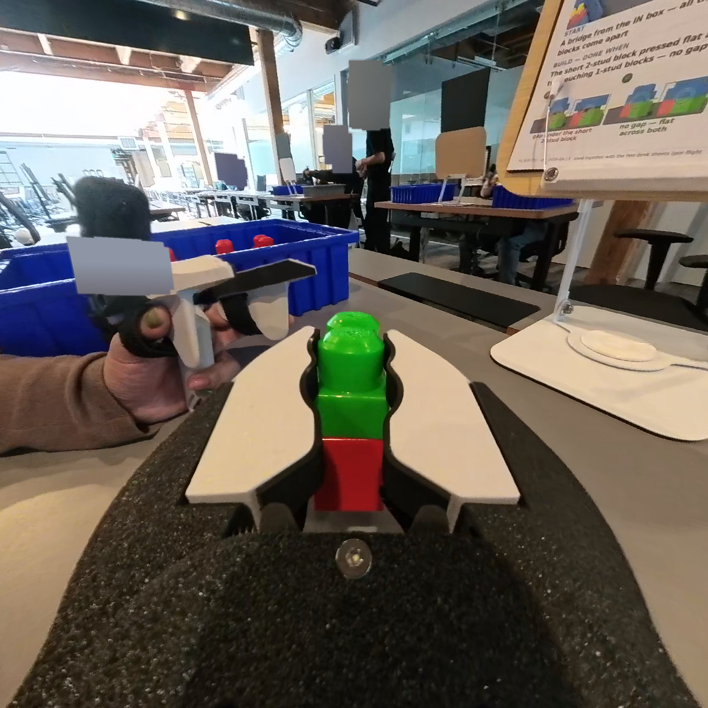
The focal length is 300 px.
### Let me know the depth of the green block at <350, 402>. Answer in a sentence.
Along the camera's viewing axis, the green block at <350, 402> is 10.8 cm out.

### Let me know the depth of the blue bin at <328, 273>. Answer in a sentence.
Along the camera's viewing axis, the blue bin at <328, 273> is 43.7 cm out.

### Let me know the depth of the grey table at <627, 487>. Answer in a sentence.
Along the camera's viewing axis, the grey table at <627, 487> is 18.4 cm out.

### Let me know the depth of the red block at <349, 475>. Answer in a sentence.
Along the camera's viewing axis, the red block at <349, 475> is 11.7 cm out.

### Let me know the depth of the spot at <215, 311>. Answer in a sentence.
Along the camera's viewing axis, the spot at <215, 311> is 24.8 cm out.

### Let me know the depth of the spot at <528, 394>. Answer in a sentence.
Along the camera's viewing axis, the spot at <528, 394> is 26.2 cm out.

